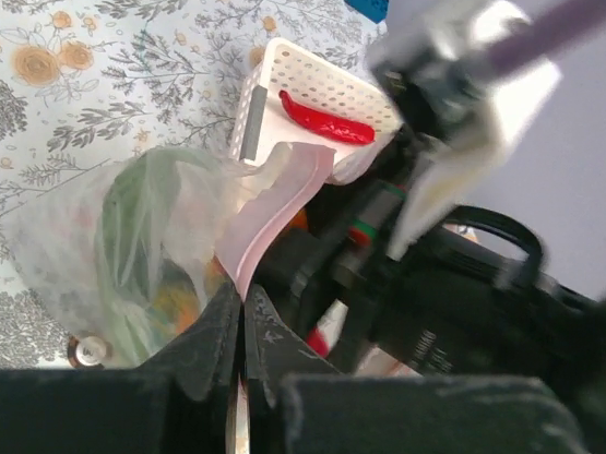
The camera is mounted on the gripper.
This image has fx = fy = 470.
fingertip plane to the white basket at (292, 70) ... 393 millimeters
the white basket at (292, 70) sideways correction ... 51 millimeters right
